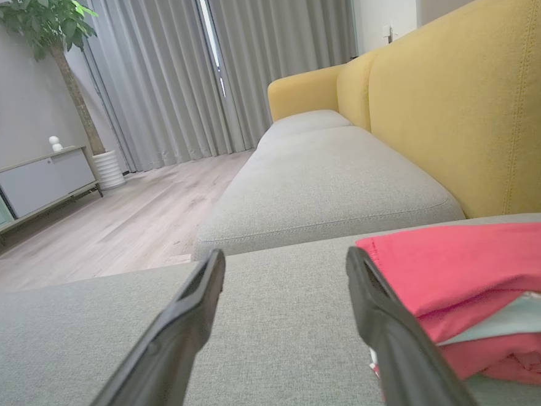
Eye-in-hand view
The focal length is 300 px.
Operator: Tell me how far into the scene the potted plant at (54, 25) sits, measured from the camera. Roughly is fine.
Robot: 275 centimeters
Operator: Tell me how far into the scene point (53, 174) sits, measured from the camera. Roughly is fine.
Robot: 244 centimeters
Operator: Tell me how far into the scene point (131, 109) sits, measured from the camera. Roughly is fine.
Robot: 373 centimeters
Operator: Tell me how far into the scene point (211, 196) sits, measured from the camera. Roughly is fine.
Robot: 215 centimeters
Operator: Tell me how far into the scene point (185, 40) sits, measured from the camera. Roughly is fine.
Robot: 344 centimeters
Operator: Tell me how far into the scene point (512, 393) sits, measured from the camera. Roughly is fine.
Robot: 17 centimeters
